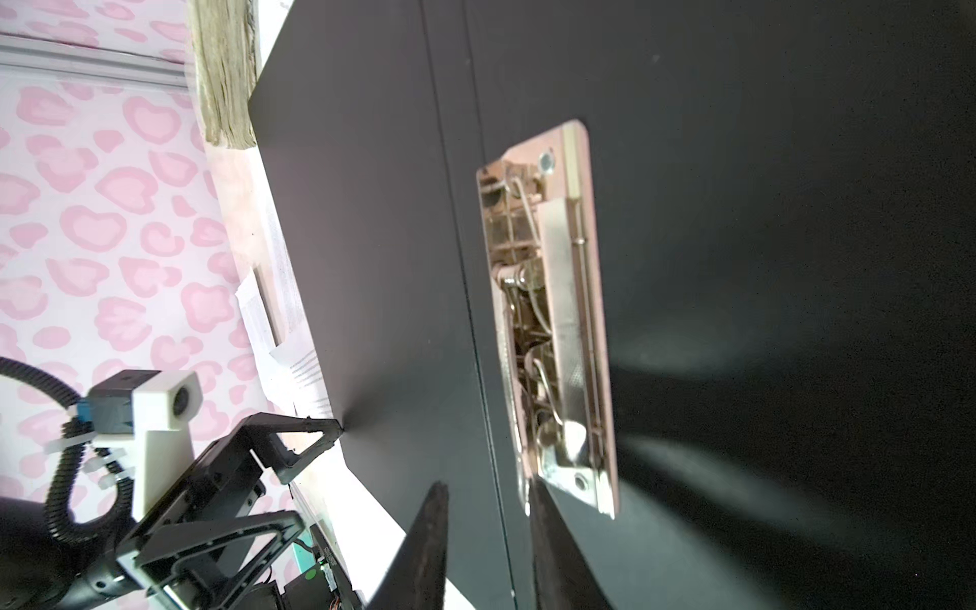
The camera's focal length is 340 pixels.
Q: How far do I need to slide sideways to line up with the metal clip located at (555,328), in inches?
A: 0.8 in right, roughly.
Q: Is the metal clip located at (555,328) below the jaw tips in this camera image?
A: No.
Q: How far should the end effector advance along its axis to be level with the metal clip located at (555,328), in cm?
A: Around 1.9 cm forward.
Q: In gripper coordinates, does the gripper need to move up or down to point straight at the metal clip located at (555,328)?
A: Move up.
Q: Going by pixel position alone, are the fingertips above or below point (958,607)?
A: The fingertips appear above point (958,607) in the image.
